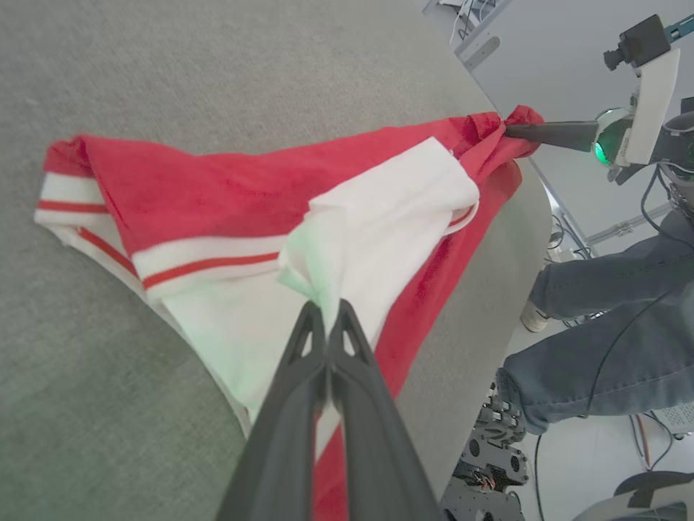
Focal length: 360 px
How much further from the lens than the surface at (92, 28) is the surface at (306, 88)? Answer: About 8.4 centimeters.
Depth estimate for the surface at (139, 39), please. Answer: About 21.0 centimeters.
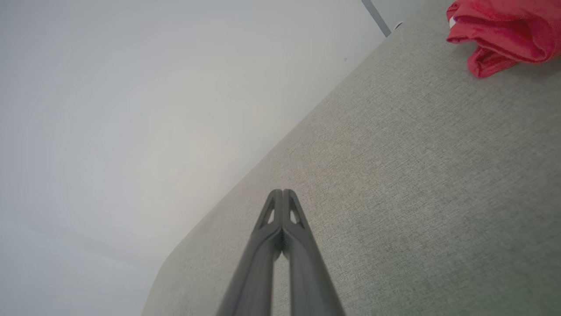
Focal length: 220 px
How much further from the lens than the surface at (196, 255) is the surface at (88, 191)? Answer: About 11.0 centimeters.
Depth estimate for the garment at (499, 33), please. Answer: About 14.5 centimeters.
